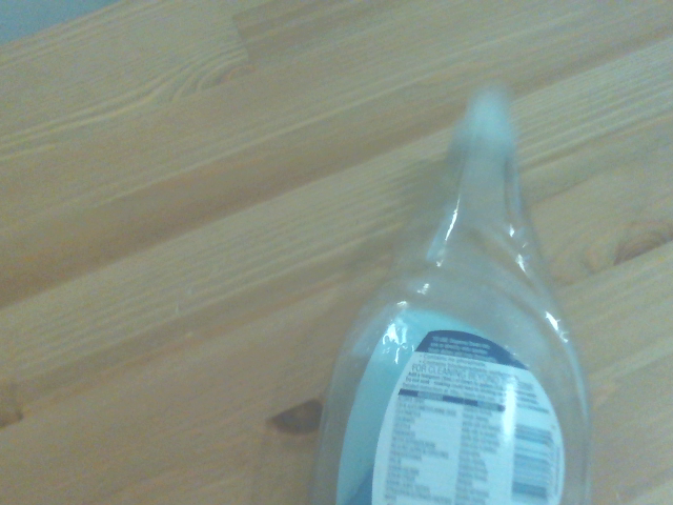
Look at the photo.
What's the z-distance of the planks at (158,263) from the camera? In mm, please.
329
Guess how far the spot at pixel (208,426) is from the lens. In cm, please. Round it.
30
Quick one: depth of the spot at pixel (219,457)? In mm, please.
290
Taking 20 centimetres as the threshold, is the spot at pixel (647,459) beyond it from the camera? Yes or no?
Yes.
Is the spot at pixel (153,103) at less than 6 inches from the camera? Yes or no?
No.
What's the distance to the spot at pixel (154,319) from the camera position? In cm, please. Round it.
32
